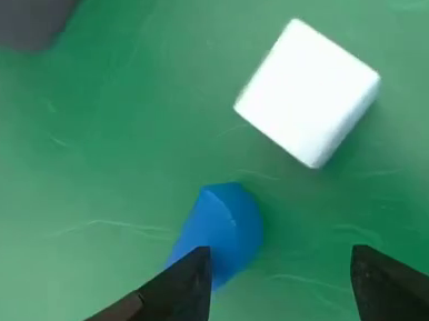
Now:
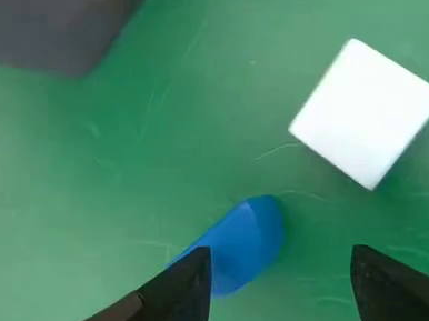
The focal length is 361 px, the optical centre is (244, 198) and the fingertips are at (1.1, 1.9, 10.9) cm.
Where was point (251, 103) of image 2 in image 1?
[204, 83]
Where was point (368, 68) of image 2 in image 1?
[308, 49]
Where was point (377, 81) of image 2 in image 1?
[316, 60]
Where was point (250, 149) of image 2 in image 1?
[206, 130]
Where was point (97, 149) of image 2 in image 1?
[53, 127]
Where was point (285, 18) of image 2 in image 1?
out of view
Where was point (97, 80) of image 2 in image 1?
[53, 56]
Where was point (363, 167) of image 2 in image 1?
[305, 147]
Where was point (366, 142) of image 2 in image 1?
[303, 121]
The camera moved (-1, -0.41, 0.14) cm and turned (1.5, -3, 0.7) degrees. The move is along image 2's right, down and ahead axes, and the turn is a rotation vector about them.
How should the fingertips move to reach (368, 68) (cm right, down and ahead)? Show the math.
In image 1: (308, 49)
Lens distortion: small
With the camera's turn undone = (308, 49) rotated by (-1.5, 3, -0.7) degrees = (325, 58)
Parallax in x = 325 - 368 = -43 px
Pixels from centre = 325 - 244 = 81 px
Depth = (focal length * move right - pixels from centre * move ahead) / parallax = (361 * (-1) - 81 * 0.14) / (-43) = (-361 - 11.34) / (-43) = -372.34 / (-43) = 8.7 cm
Right of the camera = (x - centre x) * depth / focal length = (368 - 244) * 8.7 / 361 = 3.0 cm
Down from the camera = (y - centre y) * depth / focal length = (68 - 198) * 8.7 / 361 = -3.1 cm
Offset = (right, down, depth) - fingertips = (3.0, -3.1, 8.7) - (1.1, 1.9, 10.9) = (1.9, -5.0, -2.2) cm
Would the fingertips close on that exact spot? no
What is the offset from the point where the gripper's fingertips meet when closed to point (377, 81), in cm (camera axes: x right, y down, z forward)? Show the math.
In image 1: (316, 60)
Lens distortion: small
With the camera's turn undone = (316, 60) rotated by (-1.5, 3, -0.7) degrees = (333, 68)
Parallax in x = 333 - 377 = -44 px
Pixels from centre = 333 - 244 = 89 px
Depth = (focal length * move right - pixels from centre * move ahead) / parallax = (361 * (-1) - 89 * 0.14) / (-44) = (-361 - 12.46) / (-44) = -373.46 / (-44) = 8.5 cm
Right of the camera = (x - centre x) * depth / focal length = (377 - 244) * 8.5 / 361 = 3.1 cm
Down from the camera = (y - centre y) * depth / focal length = (81 - 198) * 8.5 / 361 = -2.8 cm
Offset = (right, down, depth) - fingertips = (3.1, -2.8, 8.5) - (1.1, 1.9, 10.9) = (2.0, -4.7, -2.4) cm
Would the fingertips close on that exact spot? no
